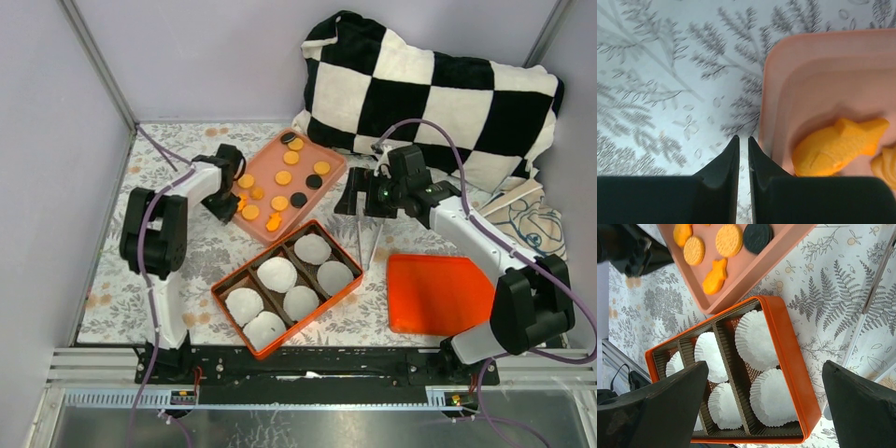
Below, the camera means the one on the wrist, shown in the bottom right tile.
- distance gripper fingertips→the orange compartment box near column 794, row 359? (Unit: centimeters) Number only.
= 13.4
